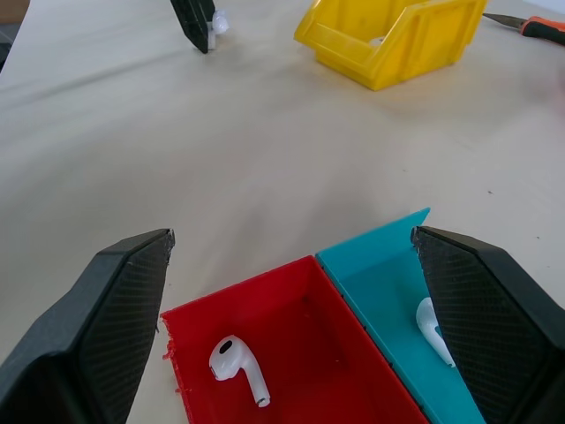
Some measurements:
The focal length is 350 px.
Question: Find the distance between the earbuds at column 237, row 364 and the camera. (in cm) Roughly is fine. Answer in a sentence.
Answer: The distance from the camera to the earbuds at column 237, row 364 is 15 cm.

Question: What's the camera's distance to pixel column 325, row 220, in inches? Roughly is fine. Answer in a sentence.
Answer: The range from the camera to pixel column 325, row 220 is 9 in.

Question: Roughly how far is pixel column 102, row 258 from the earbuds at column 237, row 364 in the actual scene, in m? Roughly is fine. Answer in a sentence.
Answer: The distance from pixel column 102, row 258 to the earbuds at column 237, row 364 is 0.10 m.

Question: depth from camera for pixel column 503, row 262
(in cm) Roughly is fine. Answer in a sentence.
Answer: From the viewpoint of this photo, pixel column 503, row 262 is 7 cm away.

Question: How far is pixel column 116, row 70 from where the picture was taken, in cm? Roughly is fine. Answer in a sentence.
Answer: From the viewpoint of this photo, pixel column 116, row 70 is 39 cm away.

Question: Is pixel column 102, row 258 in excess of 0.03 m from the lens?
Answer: yes

